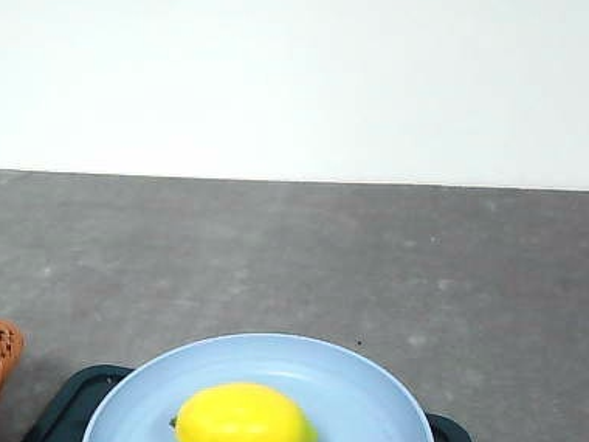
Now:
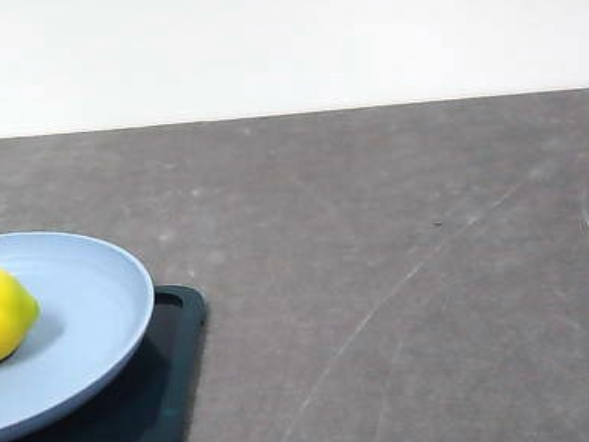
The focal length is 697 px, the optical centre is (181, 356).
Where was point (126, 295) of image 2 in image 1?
[392, 425]
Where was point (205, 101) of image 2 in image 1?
[448, 165]
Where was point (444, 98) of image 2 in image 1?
out of view
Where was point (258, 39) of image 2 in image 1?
[520, 112]
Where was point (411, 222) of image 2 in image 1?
out of view
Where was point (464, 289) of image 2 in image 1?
out of view
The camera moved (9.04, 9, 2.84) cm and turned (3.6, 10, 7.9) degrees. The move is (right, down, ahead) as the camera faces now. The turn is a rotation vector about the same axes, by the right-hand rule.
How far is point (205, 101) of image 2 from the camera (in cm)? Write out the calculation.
In image 1: (448, 165)
Lens distortion: small
Corrected for the turn = (448, 165) rotated by (-3.6, -10, -7.9) degrees = (290, 194)
Disparity in y = 194 − 101 = 93 px
Pixels from centre = 194 − 356 = -162 px
Depth = (focal length × move down − pixels from centre × move ahead) ÷ disparity = (697 × 9 − (-162) × 2.84) ÷ 93 = (6273 − (-460.08)) ÷ 93 = 6733.08 ÷ 93 = 72.4 cm
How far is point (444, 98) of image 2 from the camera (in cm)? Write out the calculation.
In image 1: out of view, so can't triangulate
Depth ≈ 68.8 cm
